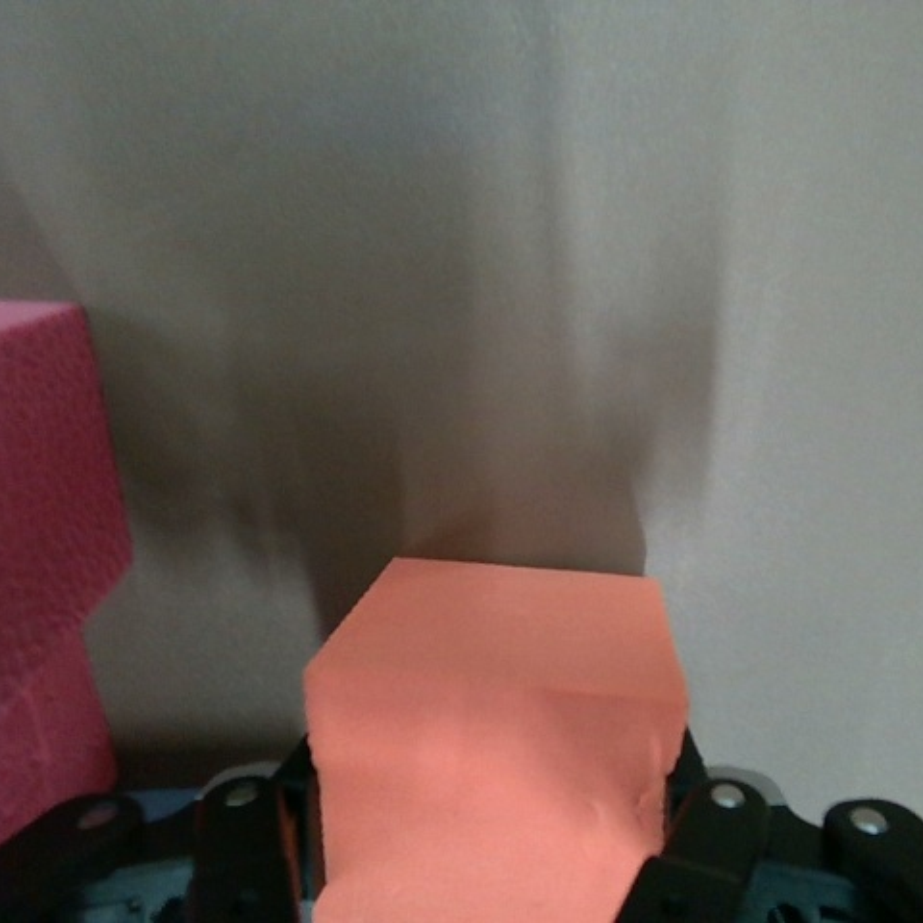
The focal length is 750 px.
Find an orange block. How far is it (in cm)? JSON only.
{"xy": [493, 750], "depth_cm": 11.7}
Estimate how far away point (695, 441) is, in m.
0.168
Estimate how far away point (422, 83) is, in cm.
13.6
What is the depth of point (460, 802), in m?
0.119
